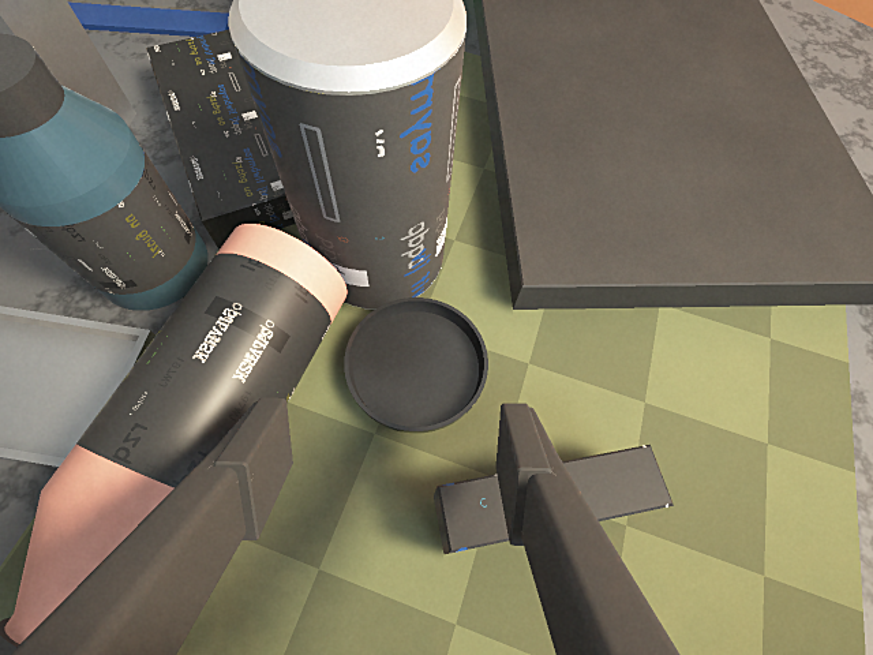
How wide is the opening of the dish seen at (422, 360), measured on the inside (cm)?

6

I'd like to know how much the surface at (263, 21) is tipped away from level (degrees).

0

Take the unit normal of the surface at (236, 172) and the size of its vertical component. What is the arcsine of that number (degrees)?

90

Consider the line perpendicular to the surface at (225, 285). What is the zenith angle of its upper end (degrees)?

7

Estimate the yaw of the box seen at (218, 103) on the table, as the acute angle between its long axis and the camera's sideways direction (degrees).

65

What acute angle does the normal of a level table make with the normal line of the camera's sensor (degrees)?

26

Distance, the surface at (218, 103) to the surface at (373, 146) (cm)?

16

